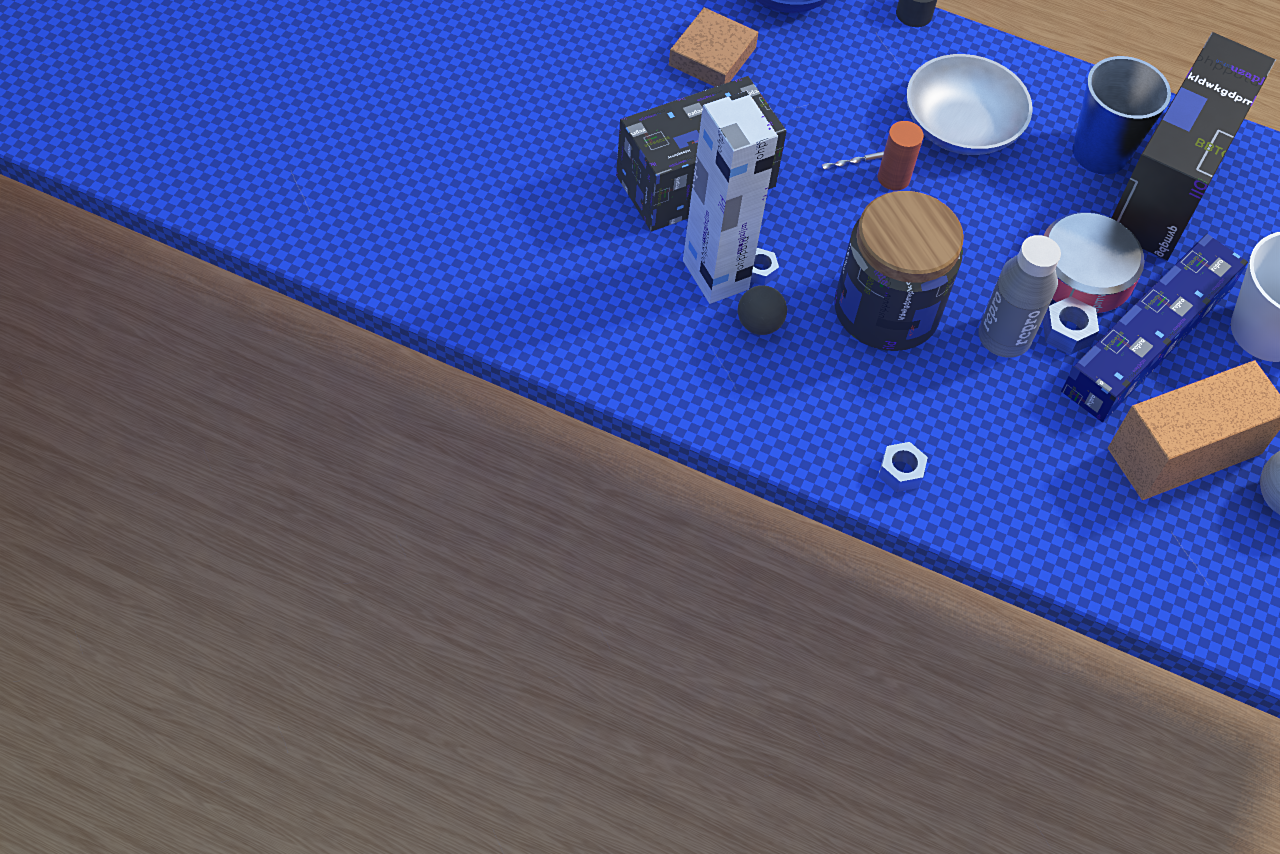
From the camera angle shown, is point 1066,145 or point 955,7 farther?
point 955,7

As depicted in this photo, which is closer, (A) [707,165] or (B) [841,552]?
(A) [707,165]

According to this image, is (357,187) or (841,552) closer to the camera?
(357,187)

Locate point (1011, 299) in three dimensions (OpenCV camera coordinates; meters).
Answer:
(0.288, -0.099, 1.286)

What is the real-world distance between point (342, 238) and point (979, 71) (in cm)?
58.4

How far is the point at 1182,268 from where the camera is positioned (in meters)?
1.354

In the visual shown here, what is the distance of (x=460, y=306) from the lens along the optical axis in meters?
1.340

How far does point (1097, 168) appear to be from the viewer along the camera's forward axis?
1447mm

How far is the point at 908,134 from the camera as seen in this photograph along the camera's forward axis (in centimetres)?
138.9

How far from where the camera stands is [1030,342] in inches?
52.66

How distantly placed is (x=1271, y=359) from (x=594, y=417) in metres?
0.556

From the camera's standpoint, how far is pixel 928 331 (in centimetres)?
132.8

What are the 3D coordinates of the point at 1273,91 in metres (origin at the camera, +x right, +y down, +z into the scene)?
(0.901, -0.477, 2.358)

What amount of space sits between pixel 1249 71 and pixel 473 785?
1.035 metres

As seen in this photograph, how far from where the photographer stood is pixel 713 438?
1.289m

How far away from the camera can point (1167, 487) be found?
1.279m

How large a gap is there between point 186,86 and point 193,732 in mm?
709

